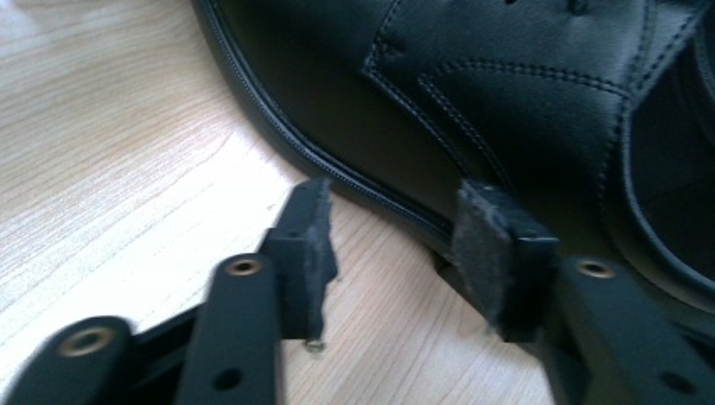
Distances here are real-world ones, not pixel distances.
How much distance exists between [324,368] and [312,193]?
75 millimetres

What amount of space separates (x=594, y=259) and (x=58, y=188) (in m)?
0.164

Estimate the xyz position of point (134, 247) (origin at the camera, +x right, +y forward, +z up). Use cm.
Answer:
(-7.9, 12.9, -1.6)

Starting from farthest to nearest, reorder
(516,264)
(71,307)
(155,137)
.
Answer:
(155,137) > (71,307) > (516,264)

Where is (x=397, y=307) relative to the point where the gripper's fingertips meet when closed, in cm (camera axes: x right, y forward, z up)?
(0.7, 3.8, -3.6)

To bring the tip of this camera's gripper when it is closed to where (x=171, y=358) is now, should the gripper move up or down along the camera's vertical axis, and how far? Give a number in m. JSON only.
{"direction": "down", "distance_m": 0.020}

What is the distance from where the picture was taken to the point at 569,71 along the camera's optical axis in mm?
93

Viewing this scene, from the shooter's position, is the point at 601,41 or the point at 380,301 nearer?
the point at 601,41

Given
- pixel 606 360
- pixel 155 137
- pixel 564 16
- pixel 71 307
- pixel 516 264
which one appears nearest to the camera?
pixel 606 360

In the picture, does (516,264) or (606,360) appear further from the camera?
(516,264)

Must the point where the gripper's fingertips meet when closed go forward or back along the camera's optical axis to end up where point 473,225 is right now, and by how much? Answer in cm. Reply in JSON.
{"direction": "back", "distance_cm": 2.2}

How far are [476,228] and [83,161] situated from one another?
13.9 cm

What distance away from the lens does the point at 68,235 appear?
0.124 m

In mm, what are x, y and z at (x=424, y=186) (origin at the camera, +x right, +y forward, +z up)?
(24, 131, 6)

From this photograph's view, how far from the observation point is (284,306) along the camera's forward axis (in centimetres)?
7.6

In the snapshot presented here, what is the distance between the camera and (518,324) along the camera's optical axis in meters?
0.080

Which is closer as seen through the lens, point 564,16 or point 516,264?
point 516,264

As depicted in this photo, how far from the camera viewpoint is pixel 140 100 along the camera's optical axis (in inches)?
5.85

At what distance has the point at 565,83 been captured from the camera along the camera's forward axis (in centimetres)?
9.3

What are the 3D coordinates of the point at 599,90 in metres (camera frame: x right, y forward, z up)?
(0.060, 0.090, 0.028)

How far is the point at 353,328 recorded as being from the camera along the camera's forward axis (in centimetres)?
14.3

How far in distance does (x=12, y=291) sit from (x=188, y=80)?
0.323 feet

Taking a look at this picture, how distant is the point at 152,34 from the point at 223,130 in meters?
0.056

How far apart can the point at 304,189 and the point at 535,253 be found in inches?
2.25

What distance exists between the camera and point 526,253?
7.3 cm

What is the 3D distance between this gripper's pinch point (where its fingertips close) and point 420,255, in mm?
55

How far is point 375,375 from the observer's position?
13.9 cm
